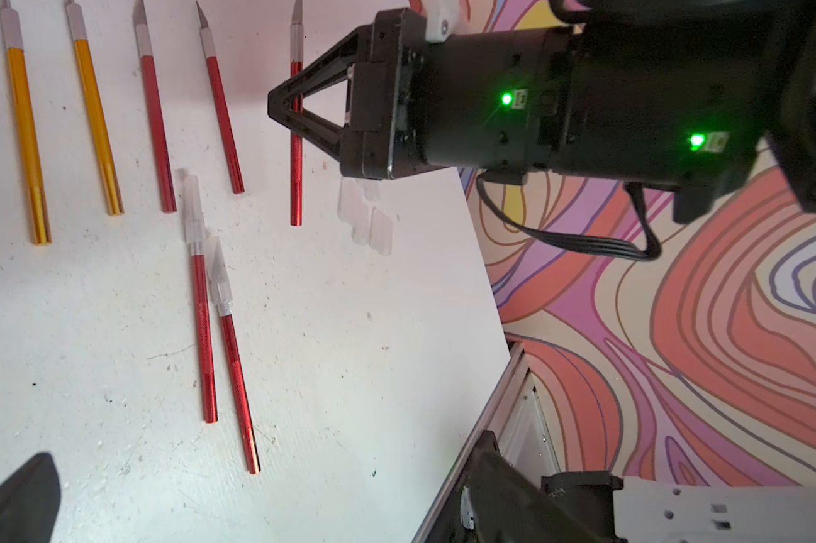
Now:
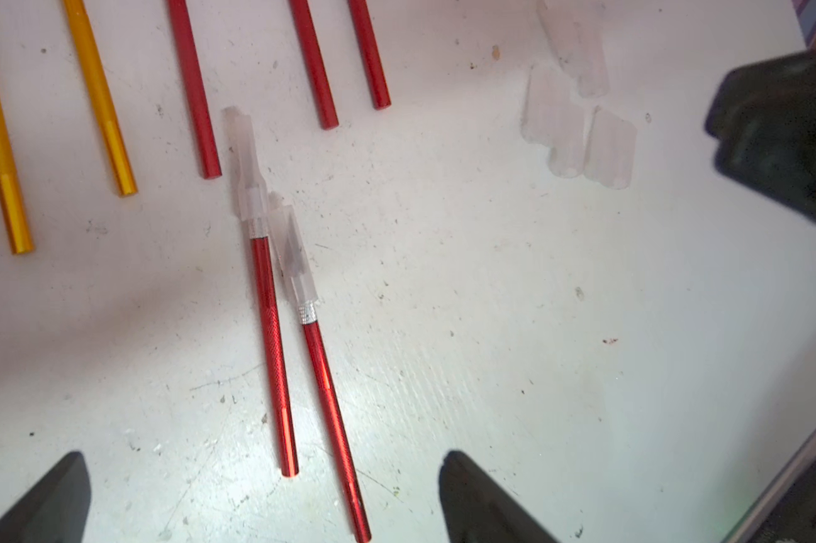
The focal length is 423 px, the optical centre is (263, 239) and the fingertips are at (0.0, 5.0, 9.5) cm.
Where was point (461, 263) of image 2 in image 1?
[308, 289]
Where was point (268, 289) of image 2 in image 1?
[202, 290]
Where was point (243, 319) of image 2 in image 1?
[184, 311]
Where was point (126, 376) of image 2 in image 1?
[105, 345]
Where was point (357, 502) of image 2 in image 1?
[252, 443]
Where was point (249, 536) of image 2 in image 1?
[182, 471]
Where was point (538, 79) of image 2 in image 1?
[345, 185]
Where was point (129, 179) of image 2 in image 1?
[118, 203]
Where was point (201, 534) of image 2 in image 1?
[150, 469]
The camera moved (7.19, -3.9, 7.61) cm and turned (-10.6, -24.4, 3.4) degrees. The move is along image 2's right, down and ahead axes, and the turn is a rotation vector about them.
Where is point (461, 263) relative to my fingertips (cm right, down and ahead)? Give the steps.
Same point in image 1: (308, 289)
Lens distortion: small
With the camera's turn undone = (308, 289) rotated by (10.6, 24.4, -3.4) degrees = (513, 202)
Disparity in y = 202 - 263 = -61 px
Pixels from centre = 202 - 239 = -37 px
Depth = (focal length * move down - pixels from centre * move ahead) / disparity = (423 * (-3.9) - (-37) * 7.61) / (-61) = (-1649.7 - (-281.57)) / (-61) = -1368.13 / (-61) = 22.4 cm
Right of the camera = (x - centre x) * depth / focal length = (461 - 263) * 22.4 / 423 = 10.5 cm
Down from the camera = (y - centre y) * depth / focal length = (263 - 239) * 22.4 / 423 = 1.3 cm
From the fingertips = (right, down, depth) - fingertips = (10.5, 1.3, 22.4) - (0.0, 5.0, 9.5) = (10.5, -3.7, 12.9) cm
Between the fingers? no
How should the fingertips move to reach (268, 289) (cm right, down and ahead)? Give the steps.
Same point in image 1: (202, 290)
Lens distortion: small
With the camera's turn undone = (202, 290) rotated by (10.6, 24.4, -3.4) degrees = (387, 209)
Disparity in x = 387 - 268 = 119 px
Pixels from centre = 387 - 263 = 124 px
Depth = (focal length * move right - pixels from centre * move ahead) / disparity = (423 * 7.19 - 124 * 7.61) / 119 = (3041.37 - 943.64) / 119 = 2097.73 / 119 = 17.6 cm
Right of the camera: about 0.2 cm
Down from the camera: about 1.9 cm
From the fingertips = (right, down, depth) - fingertips = (0.2, 1.9, 17.6) - (0.0, 5.0, 9.5) = (0.2, -3.1, 8.1) cm
Between the fingers? no
